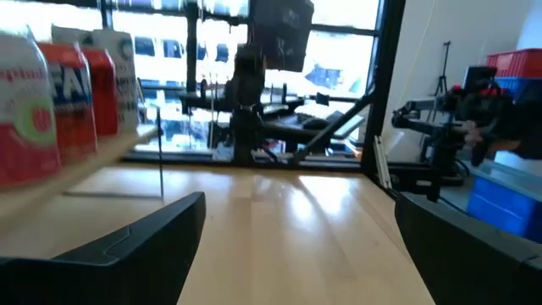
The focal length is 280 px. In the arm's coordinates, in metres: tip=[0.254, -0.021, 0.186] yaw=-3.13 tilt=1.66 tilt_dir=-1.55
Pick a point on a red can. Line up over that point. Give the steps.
Red can: at (80, 101)
Where the gripper would land: below the picture
Offset right in the picture ≈ -0.213 m
Offset up in the picture ≈ 0.183 m
Picture right, in the arm's axes = (cos(yaw), sin(yaw)) = (cos(-3.13), sin(-3.13)) = (-1.000, -0.012)
Picture up, in the arm's axes = (-sin(yaw), cos(yaw)) = (0.012, -1.000)
Move = offset right * picture right + offset up * picture up = -0.213 * (-1.000, -0.012) + 0.183 * (0.012, -1.000) = (0.215, -0.180) m
Target = tip + move = (0.254, -0.021) + (0.215, -0.180) = (0.469, -0.201) m
Length of the move = sqrt(0.215^2 + (-0.180)^2) = 0.280 m
Already lined up (within 0.02 m)? 0.280 >= 0.02, so no
